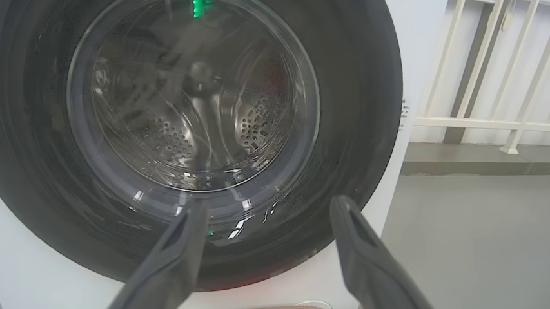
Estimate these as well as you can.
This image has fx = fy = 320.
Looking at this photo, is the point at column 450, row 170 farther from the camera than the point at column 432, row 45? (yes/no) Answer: Yes.
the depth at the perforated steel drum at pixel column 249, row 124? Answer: 45.4 cm.
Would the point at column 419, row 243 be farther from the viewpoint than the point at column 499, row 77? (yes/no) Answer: No.
